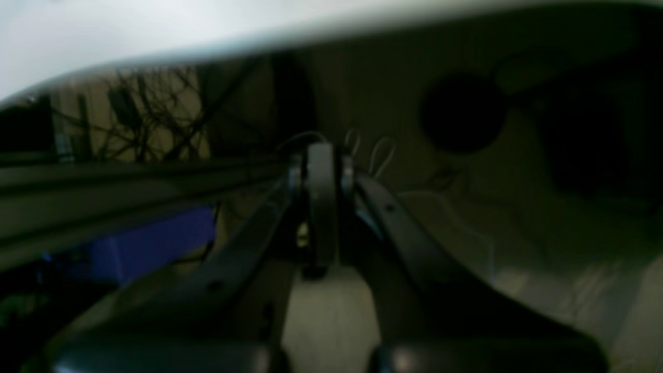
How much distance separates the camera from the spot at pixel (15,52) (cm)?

About 17.9 cm

